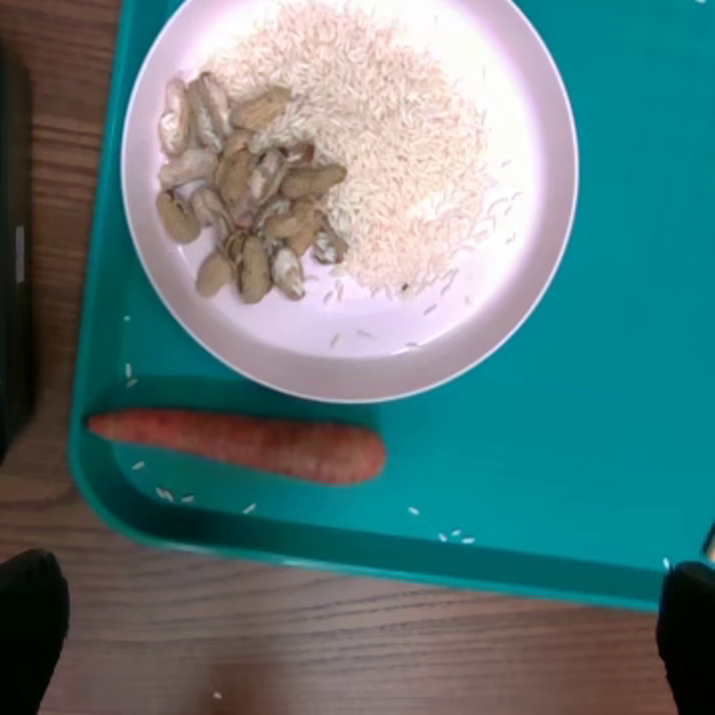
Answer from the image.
Tell me the sideways distance I'd have to cover to line up with the teal tray near (566, 456).
[a] 98 millimetres left [b] 98 millimetres right
Answer:
b
How far ahead of the fingertips, along the gripper's axis, is the white plate near (360, 348)?
[a] 67 millimetres [b] 115 millimetres [c] 195 millimetres [d] 332 millimetres
Answer:
c
In the direction the gripper is pointing, how far off is the teal tray near (566, 456)?
[a] 301 millimetres [b] 194 millimetres
Answer:
b
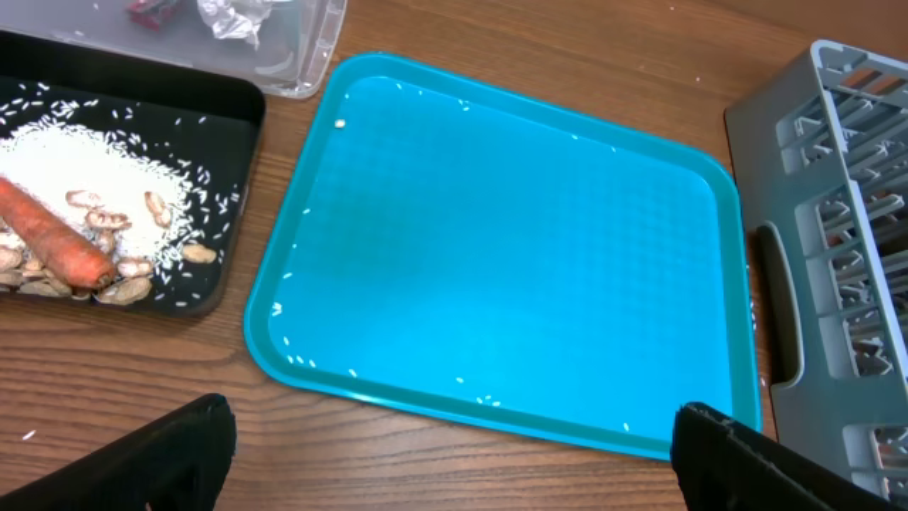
Tell me the sideways distance I'd have to cover to line up with the black tray near (168, 92).
[a] 226 millimetres left [b] 226 millimetres right
Answer:
a
How far ahead of the fingertips, along the gripper's axis, is the blue-green tray near (500, 290)?
[a] 257 millimetres [b] 475 millimetres
Answer:
a
In the direction the gripper is pointing, how far off is the orange carrot stick near (80, 264)?
[a] 179 millimetres [b] 123 millimetres
Answer:
a
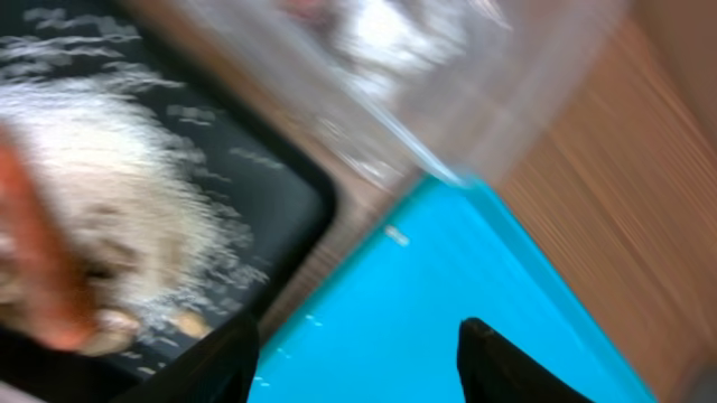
Tell me the sideways distance I'd have to cover to line up with the black tray near (280, 194).
[a] 54 millimetres right [b] 54 millimetres left
Answer:
b
How far ahead of the fingertips, along the gripper's axis, is the orange carrot stick near (58, 296)?
[a] 84 millimetres [b] 174 millimetres [c] 40 millimetres [d] 19 millimetres
Answer:
a
In the direction the gripper is pointing, how far off is the black tray near (280, 194)?
[a] 73 millimetres [b] 157 millimetres
Answer:
b
